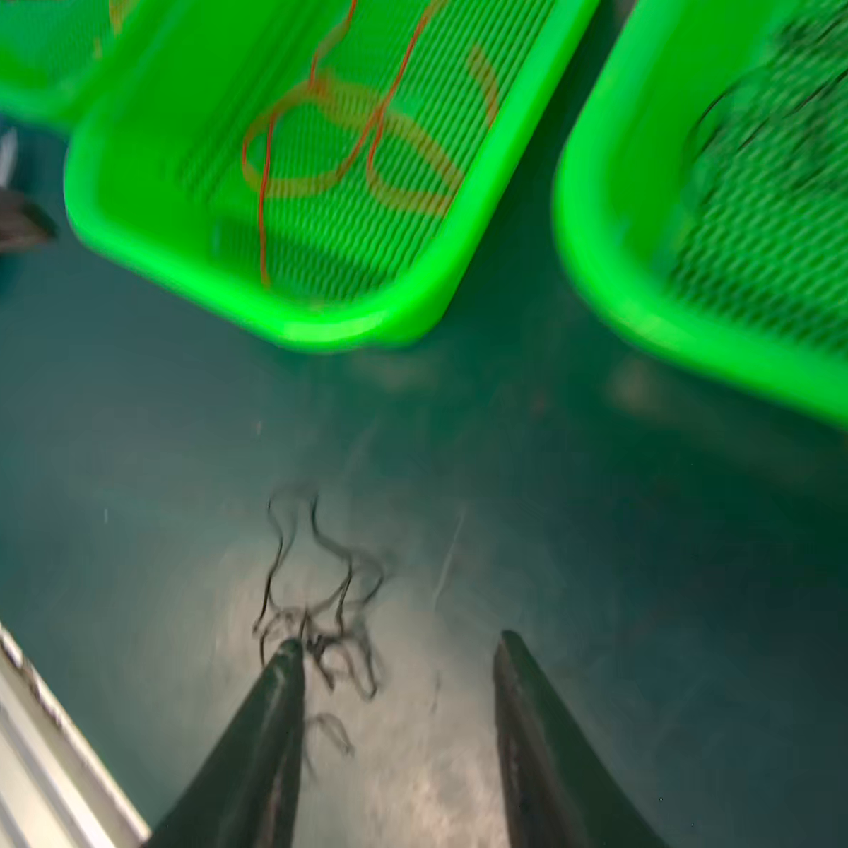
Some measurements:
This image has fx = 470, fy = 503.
In the tool frame, what's the up-or-down component of the offset to the green perforated plastic basket near (812, 181) from the tool axis? Answer: Estimate: 2.8 inches up.
gripper to the green perforated plastic basket near (812, 181): go left or go right? Answer: I'd say right.
What's the approach distance from the fingertips to the green perforated plastic basket near (812, 181)? Answer: 7.7 inches forward.
